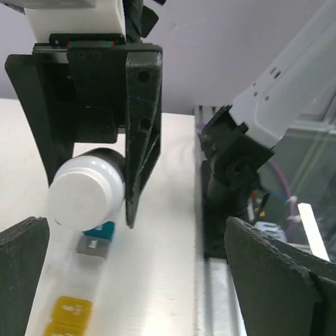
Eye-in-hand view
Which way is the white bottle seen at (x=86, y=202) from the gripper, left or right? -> Left
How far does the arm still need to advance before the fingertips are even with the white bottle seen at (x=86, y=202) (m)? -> 0.030 meters
